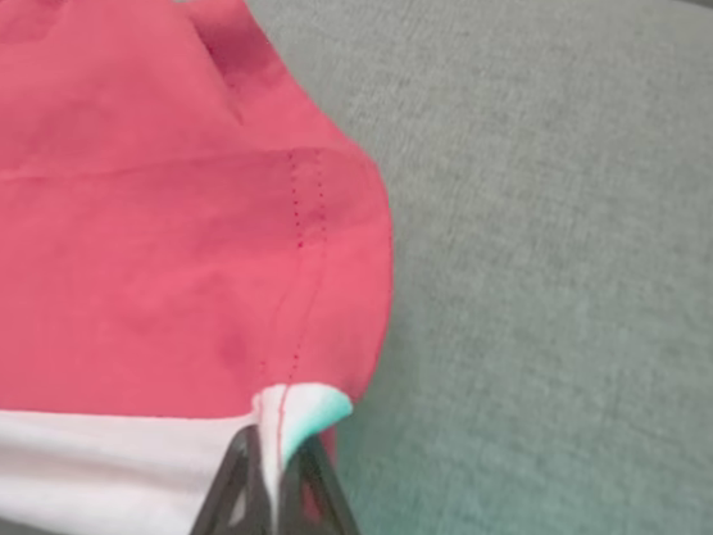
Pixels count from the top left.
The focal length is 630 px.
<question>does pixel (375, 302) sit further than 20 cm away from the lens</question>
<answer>no</answer>
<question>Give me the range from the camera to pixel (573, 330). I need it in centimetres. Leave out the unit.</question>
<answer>14.7</answer>
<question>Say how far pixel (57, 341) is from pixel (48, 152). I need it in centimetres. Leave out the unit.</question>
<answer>5.2</answer>
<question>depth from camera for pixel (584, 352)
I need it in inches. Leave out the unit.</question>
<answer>5.7</answer>
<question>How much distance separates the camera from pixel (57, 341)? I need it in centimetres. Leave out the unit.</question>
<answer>12.3</answer>
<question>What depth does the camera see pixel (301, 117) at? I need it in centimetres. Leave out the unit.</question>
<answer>15.1</answer>
